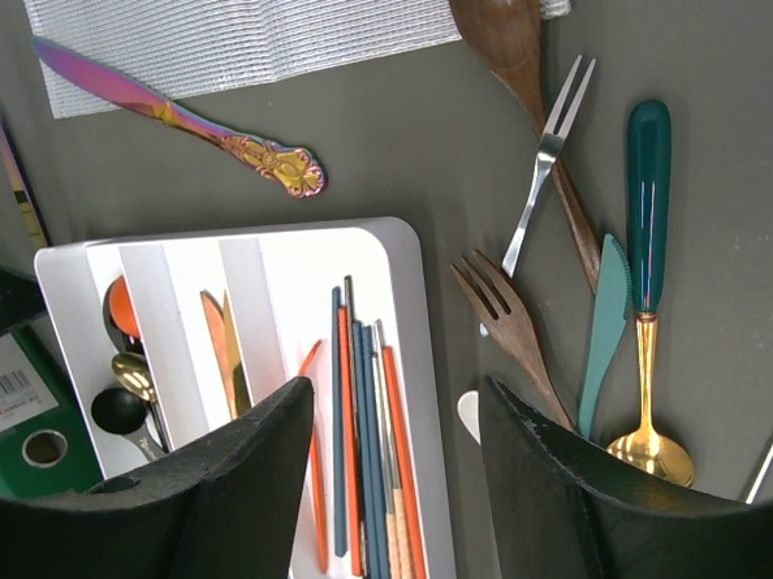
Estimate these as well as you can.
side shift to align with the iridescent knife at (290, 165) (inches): left 2
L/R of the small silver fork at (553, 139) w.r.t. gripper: right
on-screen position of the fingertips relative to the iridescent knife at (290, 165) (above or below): below
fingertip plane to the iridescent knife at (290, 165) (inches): 6
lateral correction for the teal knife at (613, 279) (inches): right 4
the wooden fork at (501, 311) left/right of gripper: right
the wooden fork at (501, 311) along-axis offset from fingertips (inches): 3
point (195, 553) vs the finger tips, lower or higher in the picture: lower
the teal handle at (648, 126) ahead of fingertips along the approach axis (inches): 4
